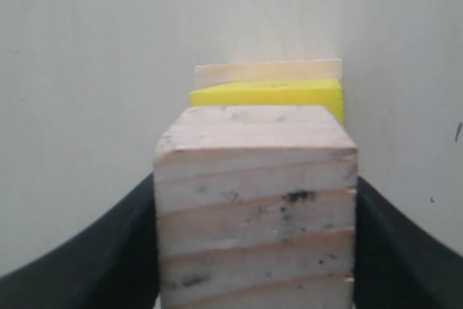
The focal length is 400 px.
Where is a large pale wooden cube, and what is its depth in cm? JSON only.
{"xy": [254, 187], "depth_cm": 9.0}
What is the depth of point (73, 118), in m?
0.320
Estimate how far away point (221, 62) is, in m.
0.296
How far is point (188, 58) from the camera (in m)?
0.300
